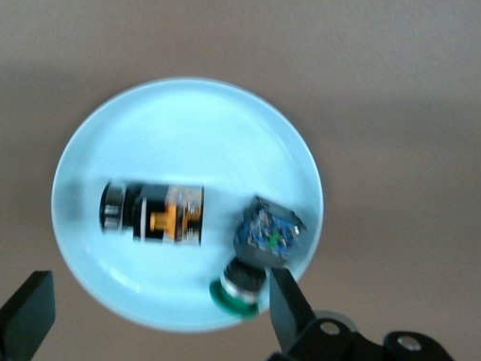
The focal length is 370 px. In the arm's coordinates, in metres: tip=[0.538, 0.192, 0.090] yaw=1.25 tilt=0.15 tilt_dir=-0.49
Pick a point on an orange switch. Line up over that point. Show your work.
Orange switch: pixel (156, 217)
Going straight down, the gripper lands at: (173, 211)
Error right in the image: about -0.011 m
Error up in the image: about -0.004 m
Image right, in the arm's axes = (cos(yaw), sin(yaw)) = (cos(1.25), sin(1.25)) = (0.315, 0.949)
Image up, in the arm's axes = (-sin(yaw), cos(yaw)) = (-0.949, 0.315)
Move = error right * image right + error up * image up = -0.011 * (0.315, 0.949) + (-0.004) * (-0.949, 0.315) = (0.000, -0.012) m
New position = tip + move = (0.538, 0.192) + (0.000, -0.012) = (0.538, 0.180) m
Length of the move = sqrt(0.000^2 + (-0.012)^2) = 0.012 m
Lined up to begin with (within 0.02 m)? 0.012 < 0.02, so yes
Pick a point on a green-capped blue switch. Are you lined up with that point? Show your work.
Green-capped blue switch: pixel (259, 249)
Going straight down, the gripper lands at: (173, 211)
Error right in the image: about 0.055 m
Error up in the image: about -0.030 m
Image right, in the arm's axes = (cos(yaw), sin(yaw)) = (cos(1.25), sin(1.25)) = (0.315, 0.949)
Image up, in the arm's axes = (-sin(yaw), cos(yaw)) = (-0.949, 0.315)
Move = error right * image right + error up * image up = 0.055 * (0.315, 0.949) + (-0.030) * (-0.949, 0.315) = (0.046, 0.043) m
New position = tip + move = (0.538, 0.192) + (0.046, 0.043) = (0.584, 0.235) m
Length of the move = sqrt(0.046^2 + 0.043^2) = 0.063 m
Lined up (within 0.02 m)? 0.063 >= 0.02, so no
